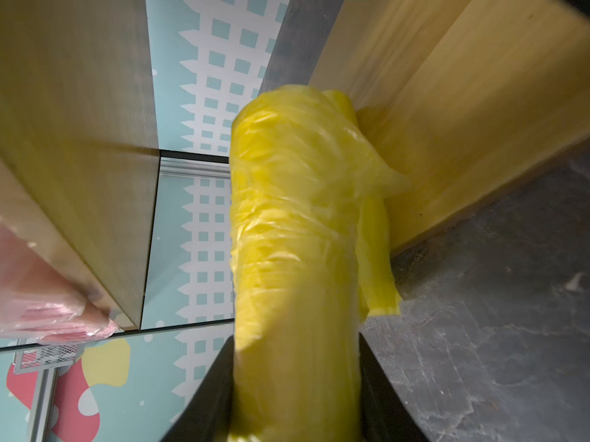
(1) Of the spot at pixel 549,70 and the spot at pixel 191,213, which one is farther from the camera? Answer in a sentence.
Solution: The more distant is the spot at pixel 191,213.
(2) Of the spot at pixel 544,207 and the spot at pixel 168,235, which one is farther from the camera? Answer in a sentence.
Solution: The more distant is the spot at pixel 168,235.
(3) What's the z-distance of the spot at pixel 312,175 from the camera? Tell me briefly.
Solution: About 9.4 cm.
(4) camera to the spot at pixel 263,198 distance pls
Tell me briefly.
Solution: Estimated at 9.2 cm.
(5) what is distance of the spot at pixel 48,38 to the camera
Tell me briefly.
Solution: Maybe 6.7 cm.
